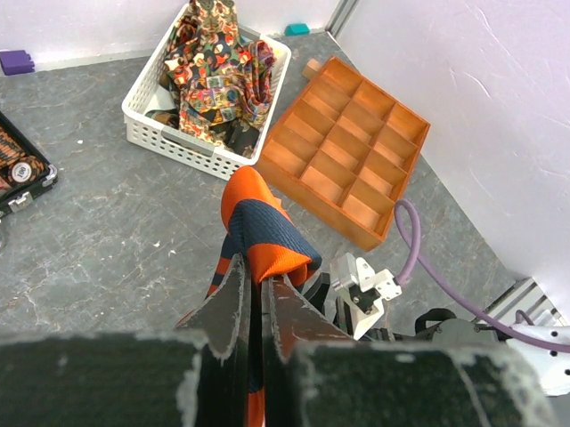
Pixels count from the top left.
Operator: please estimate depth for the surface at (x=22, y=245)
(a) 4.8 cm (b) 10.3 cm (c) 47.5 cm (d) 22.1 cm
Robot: (c)
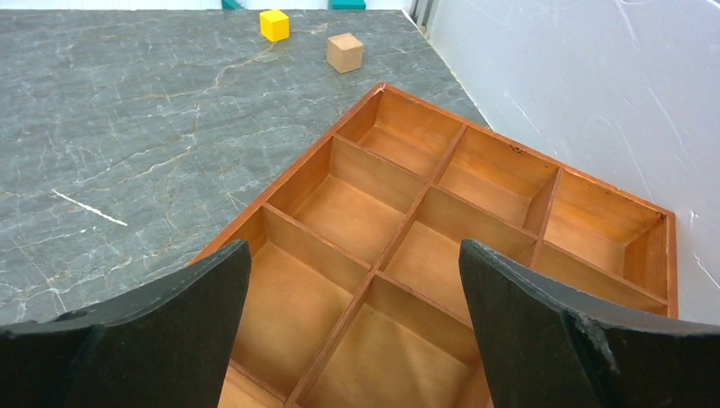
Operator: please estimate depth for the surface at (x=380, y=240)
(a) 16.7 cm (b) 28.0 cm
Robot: (b)
